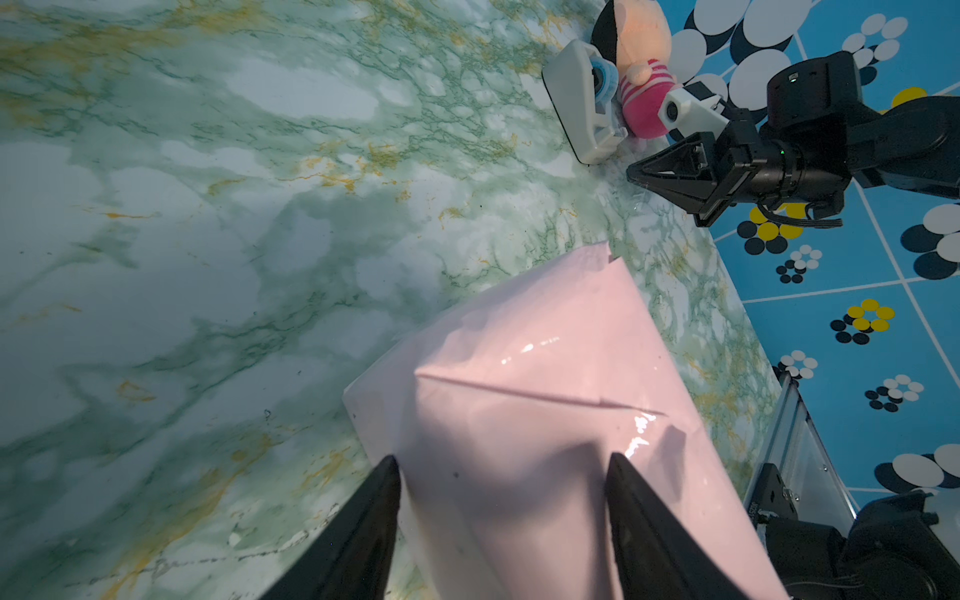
Query: how far is the pink paper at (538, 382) off the gripper line vertically in the hand cam
Answer in inches.
Result: Up by 1 inch
Query: What's the camera depth reading for the pink paper, in inches?
Result: About 3 inches
Query: The pink paper: left or right of the hand?
Result: Right
